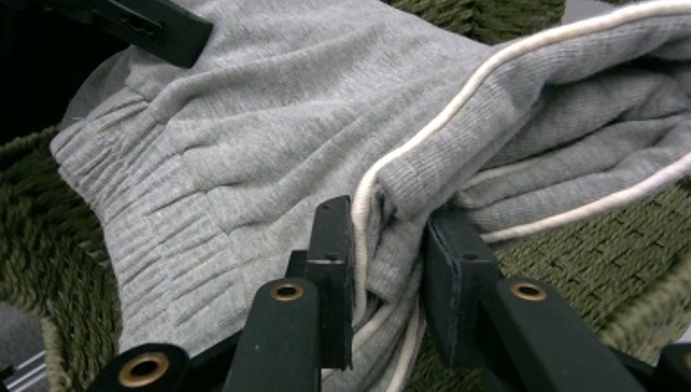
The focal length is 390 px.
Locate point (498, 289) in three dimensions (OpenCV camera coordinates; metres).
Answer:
(0.028, 0.017, 0.070)

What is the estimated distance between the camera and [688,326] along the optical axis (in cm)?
19.6

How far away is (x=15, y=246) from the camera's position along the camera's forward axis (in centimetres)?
20.0

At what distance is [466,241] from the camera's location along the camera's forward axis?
0.265 feet

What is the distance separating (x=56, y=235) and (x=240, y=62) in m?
0.174

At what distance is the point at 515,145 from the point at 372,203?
0.037 metres

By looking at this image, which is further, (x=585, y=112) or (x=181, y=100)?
(x=181, y=100)

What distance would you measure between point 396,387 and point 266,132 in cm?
9.5

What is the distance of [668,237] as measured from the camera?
22.7cm

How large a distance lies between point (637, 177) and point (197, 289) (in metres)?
0.124

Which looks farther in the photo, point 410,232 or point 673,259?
point 673,259

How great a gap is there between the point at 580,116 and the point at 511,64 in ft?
0.071

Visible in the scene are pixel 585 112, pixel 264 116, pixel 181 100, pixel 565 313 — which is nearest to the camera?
pixel 565 313

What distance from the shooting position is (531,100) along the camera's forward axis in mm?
85

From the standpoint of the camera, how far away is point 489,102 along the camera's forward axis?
83mm

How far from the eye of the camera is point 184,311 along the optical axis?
4.63 inches

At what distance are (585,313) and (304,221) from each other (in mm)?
173

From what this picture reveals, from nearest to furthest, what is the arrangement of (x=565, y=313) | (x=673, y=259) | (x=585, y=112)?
(x=565, y=313), (x=585, y=112), (x=673, y=259)

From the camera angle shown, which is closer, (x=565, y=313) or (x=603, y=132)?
(x=565, y=313)

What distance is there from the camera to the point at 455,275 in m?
0.074

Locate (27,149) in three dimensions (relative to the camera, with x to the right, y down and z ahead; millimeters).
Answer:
(-180, -27, 224)

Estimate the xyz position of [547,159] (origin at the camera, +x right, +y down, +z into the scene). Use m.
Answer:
(0.049, -0.009, 0.093)

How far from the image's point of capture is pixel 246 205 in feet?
0.443
